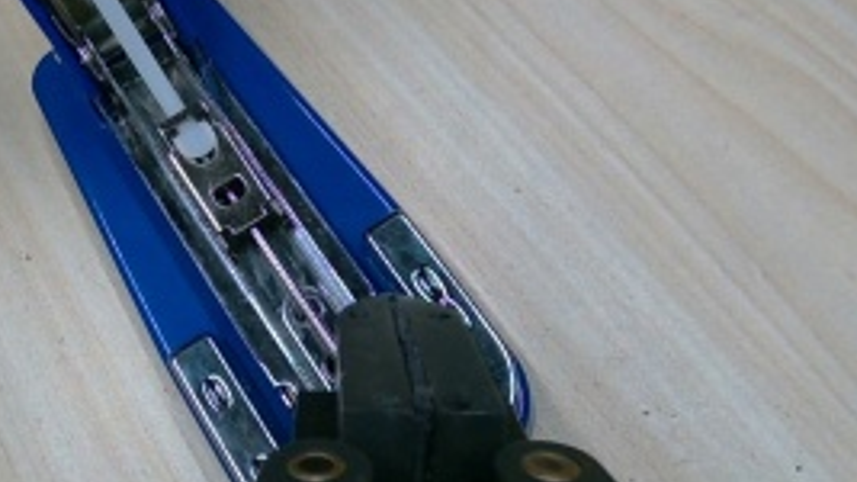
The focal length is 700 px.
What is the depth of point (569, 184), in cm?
15.1
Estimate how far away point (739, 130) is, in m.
0.15
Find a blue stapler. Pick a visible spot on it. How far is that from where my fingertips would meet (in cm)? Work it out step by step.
Where the fingertips would meet: at (387, 355), depth ~ 11.2 cm
Blue stapler: at (255, 229), depth ~ 13.9 cm
Ahead = object depth - fingertip depth = 13.9 - 11.2 = 2.7 cm
Right of the fingertips ~ -2.4 cm
Down from the fingertips ~ -2.3 cm
Straight-line distance = sqrt(ahead**2 + right**2 + down**2) = sqrt(2.7**2 + (-2.4)**2 + (-2.3)**2) = 4.3 cm
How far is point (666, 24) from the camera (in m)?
0.16
